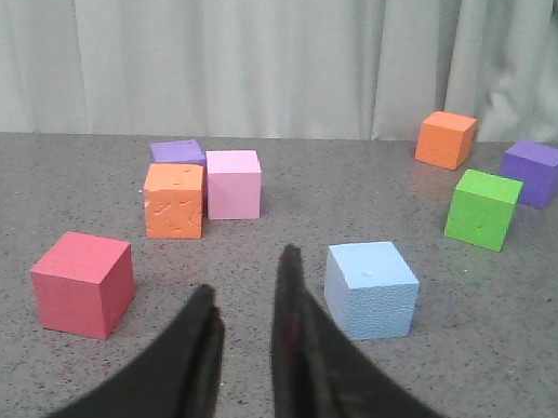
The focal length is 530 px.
Query: Depth check: is the spot at (180, 359) in front of the spot at (20, 97) from the camera's point of view?
Result: Yep
Query: Give the depth of the spot at (271, 196) relative to the camera.
Result: 67.4 cm
Query: how far between the spot at (180, 359) and the spot at (188, 181)
Result: 49.0 cm
Query: Give an estimate of the distance between the spot at (271, 196) and the spot at (198, 242).
Result: 13.8 cm
Query: Depth-wise, which is further back, the spot at (64, 308) or the spot at (384, 193)?
Result: The spot at (384, 193)
